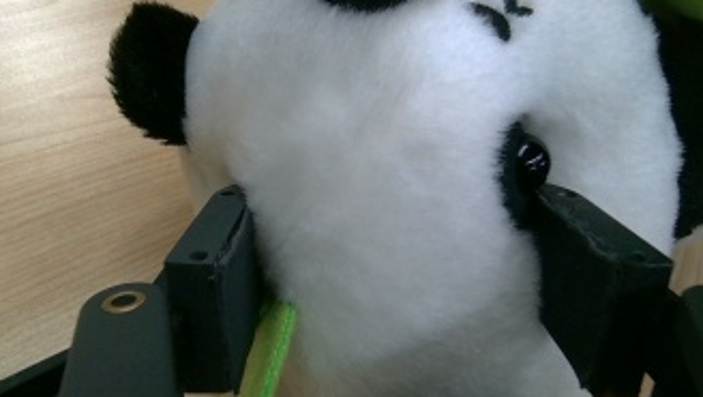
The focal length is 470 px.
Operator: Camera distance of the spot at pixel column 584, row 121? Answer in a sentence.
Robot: It's 8.3 centimeters away.
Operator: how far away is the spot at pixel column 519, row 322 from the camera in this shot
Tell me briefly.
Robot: Somewhere near 7.4 centimeters.
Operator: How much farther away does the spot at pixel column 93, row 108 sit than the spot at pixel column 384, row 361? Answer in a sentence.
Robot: My estimate is 10.3 centimeters.
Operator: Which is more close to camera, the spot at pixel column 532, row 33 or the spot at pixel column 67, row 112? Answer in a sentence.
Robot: The spot at pixel column 532, row 33 sits closer.
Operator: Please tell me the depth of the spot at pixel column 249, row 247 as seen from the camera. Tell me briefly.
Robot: 7.7 centimeters.
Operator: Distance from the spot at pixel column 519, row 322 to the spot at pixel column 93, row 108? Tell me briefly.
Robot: Best guess: 16.9 centimeters.
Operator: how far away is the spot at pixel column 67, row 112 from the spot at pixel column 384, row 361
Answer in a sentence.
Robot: I get 15.9 centimeters.
